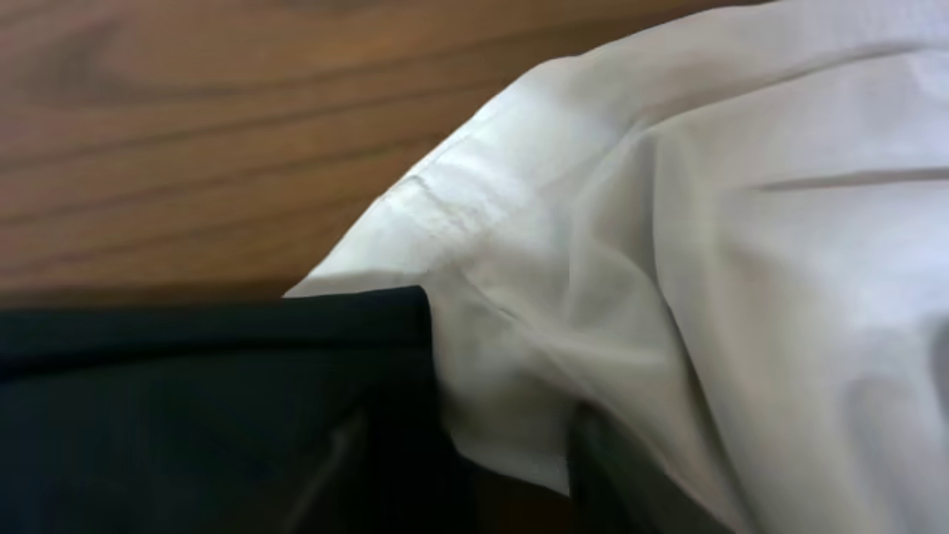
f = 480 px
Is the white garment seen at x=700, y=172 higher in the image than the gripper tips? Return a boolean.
True.

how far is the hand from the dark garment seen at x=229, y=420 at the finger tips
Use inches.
About 2.4 inches straight-line.

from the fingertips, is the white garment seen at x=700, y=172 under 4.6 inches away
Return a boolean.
true

